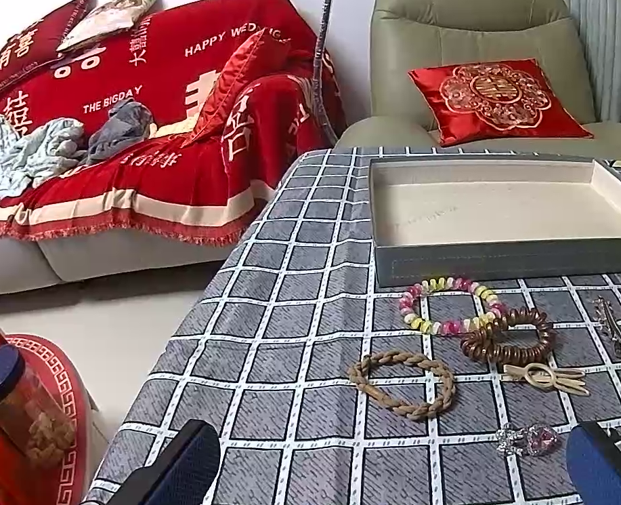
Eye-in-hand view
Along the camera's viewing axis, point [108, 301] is 1.41m out.
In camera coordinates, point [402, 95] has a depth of 1.24m.
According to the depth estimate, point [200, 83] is 1.52m from the camera.
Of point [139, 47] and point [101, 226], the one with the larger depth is point [139, 47].
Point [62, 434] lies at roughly 0.45m from the camera.
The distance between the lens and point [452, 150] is 0.59m.
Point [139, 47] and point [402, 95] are 1.12m apart.
